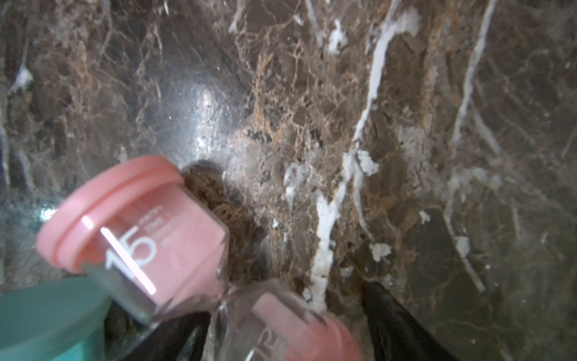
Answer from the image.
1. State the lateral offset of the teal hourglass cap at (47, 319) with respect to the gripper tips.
I'd say 88 millimetres to the left.
